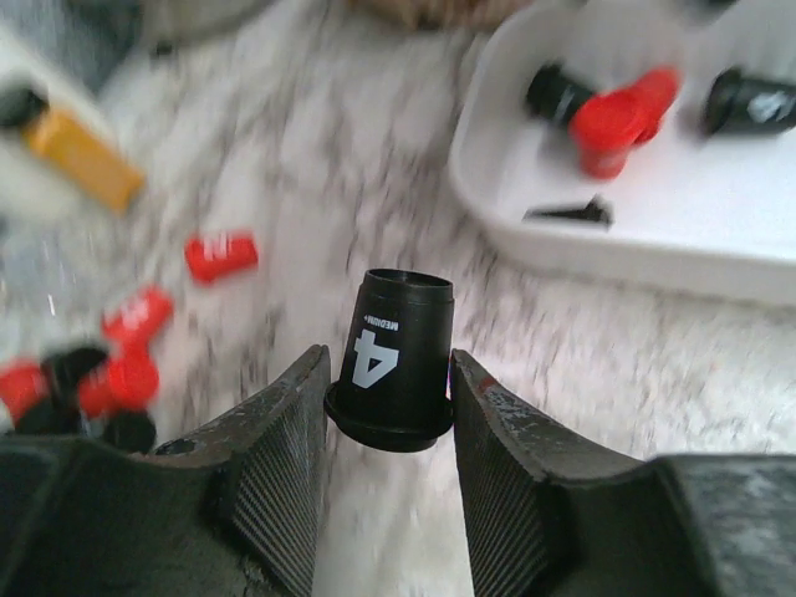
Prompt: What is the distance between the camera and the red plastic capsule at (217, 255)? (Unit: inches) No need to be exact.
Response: 13 in

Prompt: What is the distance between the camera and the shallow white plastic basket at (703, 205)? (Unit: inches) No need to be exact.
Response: 11 in

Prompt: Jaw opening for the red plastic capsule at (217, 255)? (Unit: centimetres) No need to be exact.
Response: 3 cm

